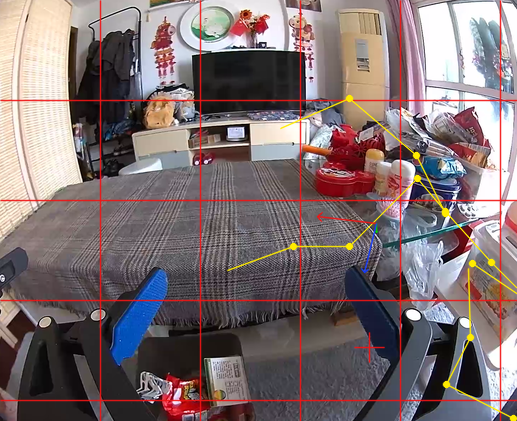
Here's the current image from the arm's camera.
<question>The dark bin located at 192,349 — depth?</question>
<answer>It's about 0.318 m away.</answer>
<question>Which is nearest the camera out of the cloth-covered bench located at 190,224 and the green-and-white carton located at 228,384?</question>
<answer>The green-and-white carton is closest.</answer>
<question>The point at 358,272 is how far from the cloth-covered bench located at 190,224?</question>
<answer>Roughly 0.339 m.</answer>
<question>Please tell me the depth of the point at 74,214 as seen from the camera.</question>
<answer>Close to 0.431 m.</answer>
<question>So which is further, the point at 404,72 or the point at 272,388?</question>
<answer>It would be the point at 404,72.</answer>
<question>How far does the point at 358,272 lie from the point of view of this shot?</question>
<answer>It's about 0.097 m away.</answer>
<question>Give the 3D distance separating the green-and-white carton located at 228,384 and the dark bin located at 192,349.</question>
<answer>0.090 m</answer>
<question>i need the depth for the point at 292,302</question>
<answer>Maybe 0.341 m.</answer>
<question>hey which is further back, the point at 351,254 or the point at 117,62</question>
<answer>The point at 117,62 lies farther out.</answer>
